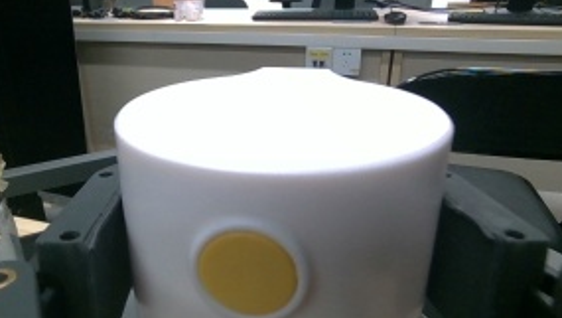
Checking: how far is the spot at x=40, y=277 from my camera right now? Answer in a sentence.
That's 2.7 inches.
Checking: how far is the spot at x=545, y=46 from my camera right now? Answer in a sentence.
That's 53.0 inches.
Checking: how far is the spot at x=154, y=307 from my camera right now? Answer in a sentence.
That's 2.8 inches.
